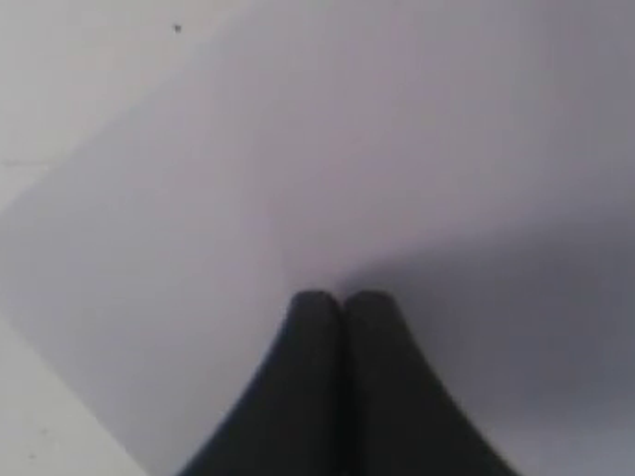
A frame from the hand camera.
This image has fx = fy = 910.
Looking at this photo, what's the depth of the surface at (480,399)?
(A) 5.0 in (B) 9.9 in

A

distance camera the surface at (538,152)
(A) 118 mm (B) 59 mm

A

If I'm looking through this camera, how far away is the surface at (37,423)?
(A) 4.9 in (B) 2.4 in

A

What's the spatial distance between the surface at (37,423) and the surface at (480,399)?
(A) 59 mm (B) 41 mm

A

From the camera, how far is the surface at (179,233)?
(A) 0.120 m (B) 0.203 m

A

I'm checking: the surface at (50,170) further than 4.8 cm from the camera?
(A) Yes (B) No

A

